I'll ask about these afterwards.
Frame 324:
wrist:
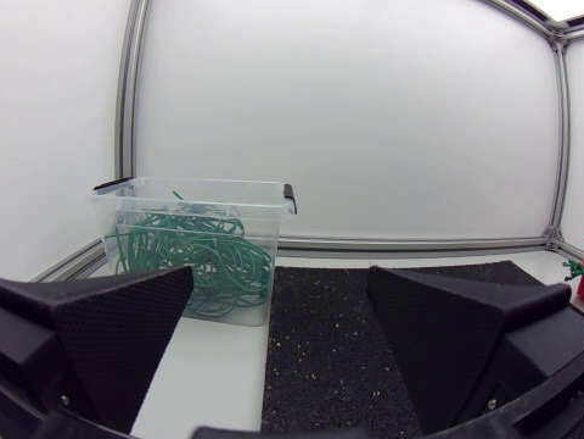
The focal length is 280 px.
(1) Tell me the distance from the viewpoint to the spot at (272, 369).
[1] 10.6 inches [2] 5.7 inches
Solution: 1
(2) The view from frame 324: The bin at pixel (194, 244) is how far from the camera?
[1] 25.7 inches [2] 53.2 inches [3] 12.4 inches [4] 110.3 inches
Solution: 3
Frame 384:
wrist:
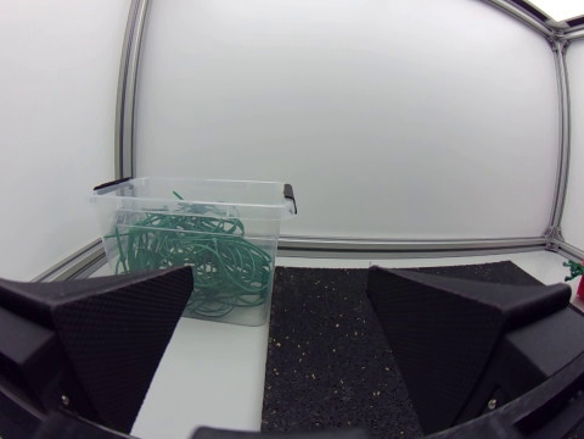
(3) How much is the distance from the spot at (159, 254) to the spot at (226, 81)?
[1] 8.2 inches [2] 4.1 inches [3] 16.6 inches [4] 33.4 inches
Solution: 3
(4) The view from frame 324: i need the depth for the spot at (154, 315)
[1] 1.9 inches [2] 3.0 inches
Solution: 2
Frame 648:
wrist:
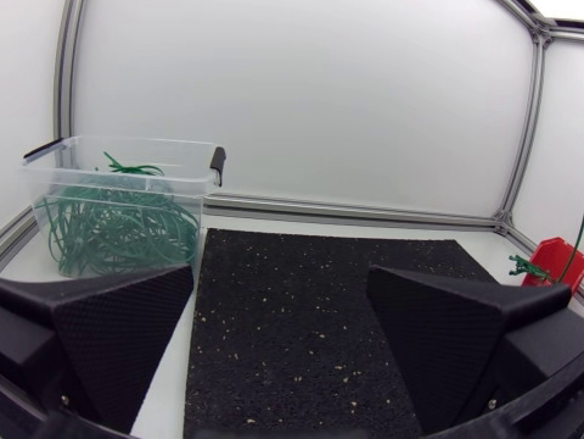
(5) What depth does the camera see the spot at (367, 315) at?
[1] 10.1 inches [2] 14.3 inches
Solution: 2
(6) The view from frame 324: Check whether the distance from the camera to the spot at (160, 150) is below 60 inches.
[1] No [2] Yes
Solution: 2
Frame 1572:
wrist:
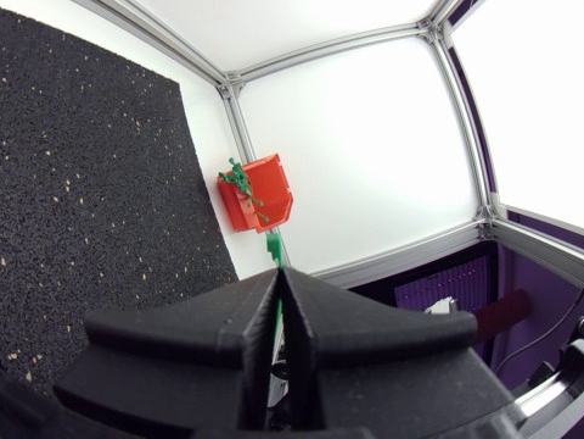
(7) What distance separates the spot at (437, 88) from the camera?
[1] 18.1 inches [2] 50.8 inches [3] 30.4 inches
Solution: 3
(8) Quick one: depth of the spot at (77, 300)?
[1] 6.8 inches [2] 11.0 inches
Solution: 1
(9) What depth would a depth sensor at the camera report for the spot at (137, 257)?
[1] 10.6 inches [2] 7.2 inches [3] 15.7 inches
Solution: 1
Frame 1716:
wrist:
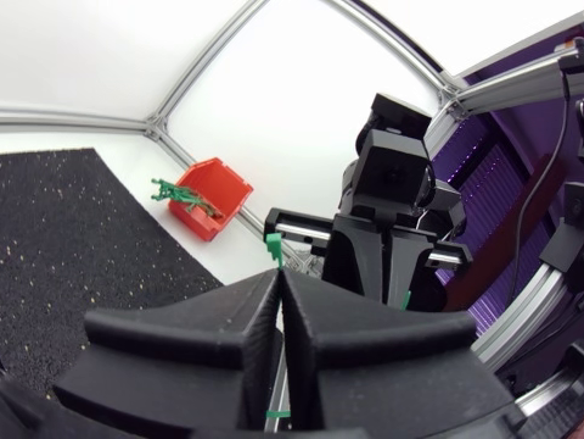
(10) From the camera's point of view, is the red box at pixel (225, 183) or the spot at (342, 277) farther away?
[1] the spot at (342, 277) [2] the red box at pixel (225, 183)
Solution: 2
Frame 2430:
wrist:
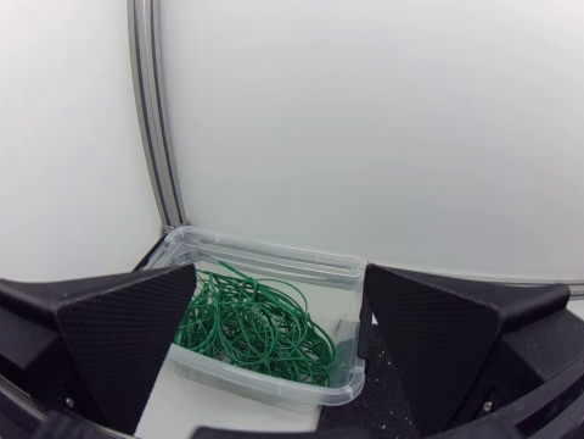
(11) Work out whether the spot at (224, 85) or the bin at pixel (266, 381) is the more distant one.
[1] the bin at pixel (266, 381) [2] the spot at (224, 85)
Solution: 2
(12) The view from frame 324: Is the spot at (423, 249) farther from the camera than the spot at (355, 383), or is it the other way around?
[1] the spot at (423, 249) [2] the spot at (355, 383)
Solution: 1
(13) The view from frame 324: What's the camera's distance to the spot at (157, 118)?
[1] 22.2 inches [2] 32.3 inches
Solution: 1
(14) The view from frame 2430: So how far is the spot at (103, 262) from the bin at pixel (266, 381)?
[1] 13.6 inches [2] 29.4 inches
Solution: 1
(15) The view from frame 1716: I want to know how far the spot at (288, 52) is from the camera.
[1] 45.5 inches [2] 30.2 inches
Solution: 2
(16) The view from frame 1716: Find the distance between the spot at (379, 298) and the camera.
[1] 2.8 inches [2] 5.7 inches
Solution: 2
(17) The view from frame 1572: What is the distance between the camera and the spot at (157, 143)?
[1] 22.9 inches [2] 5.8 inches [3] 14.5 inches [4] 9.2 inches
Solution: 3
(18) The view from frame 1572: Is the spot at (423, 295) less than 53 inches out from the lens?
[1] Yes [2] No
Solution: 2
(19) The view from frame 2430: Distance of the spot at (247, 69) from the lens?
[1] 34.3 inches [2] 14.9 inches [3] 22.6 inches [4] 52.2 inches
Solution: 2
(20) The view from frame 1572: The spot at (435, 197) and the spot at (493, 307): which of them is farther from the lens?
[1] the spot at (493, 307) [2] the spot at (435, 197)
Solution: 1
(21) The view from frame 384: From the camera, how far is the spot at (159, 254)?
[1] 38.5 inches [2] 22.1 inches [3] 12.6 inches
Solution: 3
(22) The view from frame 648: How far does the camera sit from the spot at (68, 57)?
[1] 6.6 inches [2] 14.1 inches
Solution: 2
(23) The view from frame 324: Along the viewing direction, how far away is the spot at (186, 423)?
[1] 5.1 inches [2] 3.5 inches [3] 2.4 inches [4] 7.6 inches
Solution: 4
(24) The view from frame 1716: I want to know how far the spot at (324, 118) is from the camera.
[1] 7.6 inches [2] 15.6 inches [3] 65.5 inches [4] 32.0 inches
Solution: 4
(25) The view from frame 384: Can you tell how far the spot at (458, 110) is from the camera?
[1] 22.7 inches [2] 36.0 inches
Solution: 1
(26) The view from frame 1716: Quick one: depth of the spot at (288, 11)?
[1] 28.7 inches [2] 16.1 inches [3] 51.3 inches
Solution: 1
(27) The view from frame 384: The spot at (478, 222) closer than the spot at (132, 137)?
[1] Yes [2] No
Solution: 2
